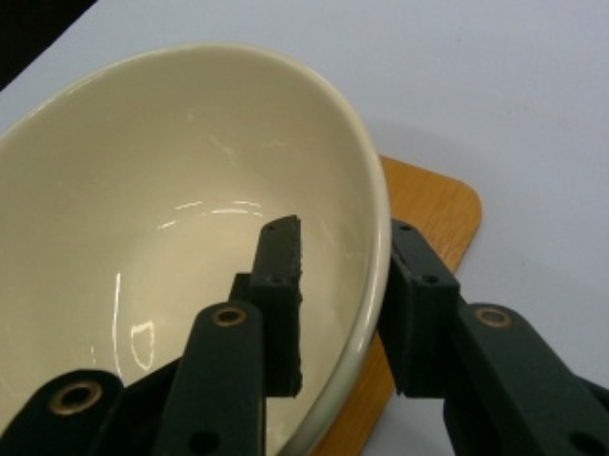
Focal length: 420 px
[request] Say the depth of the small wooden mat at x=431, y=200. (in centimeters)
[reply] approx. 14.8 centimeters
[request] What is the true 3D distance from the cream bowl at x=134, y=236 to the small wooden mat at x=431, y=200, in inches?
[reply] approx. 4.2 inches
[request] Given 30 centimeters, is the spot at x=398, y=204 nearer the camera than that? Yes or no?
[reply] yes
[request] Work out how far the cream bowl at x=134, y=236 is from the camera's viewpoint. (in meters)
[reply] approx. 0.149 meters
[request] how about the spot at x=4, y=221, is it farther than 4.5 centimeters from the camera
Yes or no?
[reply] yes
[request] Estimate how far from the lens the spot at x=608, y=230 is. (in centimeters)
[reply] approx. 13.0 centimeters
